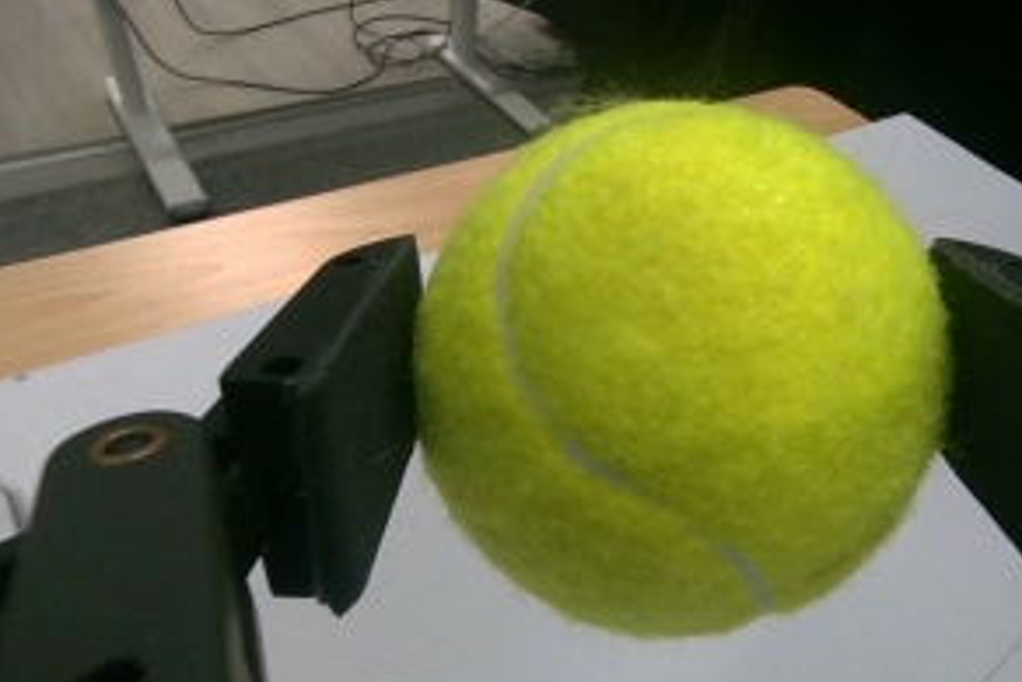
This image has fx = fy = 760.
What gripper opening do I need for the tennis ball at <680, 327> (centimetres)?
6.9 centimetres.
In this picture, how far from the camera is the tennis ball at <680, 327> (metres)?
0.085 metres.
